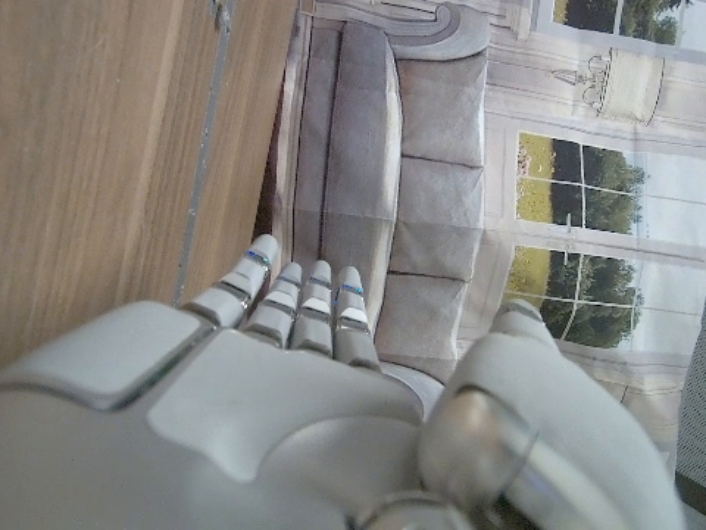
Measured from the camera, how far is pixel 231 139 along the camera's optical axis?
35.8cm

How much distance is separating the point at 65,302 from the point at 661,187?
832mm

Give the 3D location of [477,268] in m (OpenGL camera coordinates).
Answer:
(0.218, -0.007, -0.556)

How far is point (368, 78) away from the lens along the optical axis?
55.8cm

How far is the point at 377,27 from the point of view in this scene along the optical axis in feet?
1.848

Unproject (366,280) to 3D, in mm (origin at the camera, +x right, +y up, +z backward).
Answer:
(26, -26, -563)

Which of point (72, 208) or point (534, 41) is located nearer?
point (72, 208)

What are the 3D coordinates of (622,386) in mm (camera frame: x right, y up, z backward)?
(508, -211, -575)

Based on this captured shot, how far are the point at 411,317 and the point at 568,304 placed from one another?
0.277 m

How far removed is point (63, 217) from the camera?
6.25 inches

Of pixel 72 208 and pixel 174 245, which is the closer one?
pixel 72 208

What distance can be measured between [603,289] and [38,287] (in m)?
0.711

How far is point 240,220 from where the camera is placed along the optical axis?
1.471 ft

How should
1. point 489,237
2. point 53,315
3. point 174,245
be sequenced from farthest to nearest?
point 489,237, point 174,245, point 53,315

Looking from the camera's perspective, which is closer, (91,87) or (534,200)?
(91,87)

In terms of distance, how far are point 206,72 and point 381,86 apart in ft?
1.168

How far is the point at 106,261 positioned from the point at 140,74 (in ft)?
0.323

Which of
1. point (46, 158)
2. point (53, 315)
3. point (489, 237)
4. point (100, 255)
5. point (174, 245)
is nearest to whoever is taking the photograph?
point (46, 158)

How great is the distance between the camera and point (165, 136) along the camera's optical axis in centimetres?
23.0

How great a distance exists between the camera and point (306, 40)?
0.555 m

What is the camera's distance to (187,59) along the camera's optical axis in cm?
24.2

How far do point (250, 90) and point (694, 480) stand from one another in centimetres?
174.8

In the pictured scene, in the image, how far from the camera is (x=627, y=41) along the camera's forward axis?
22.72 inches
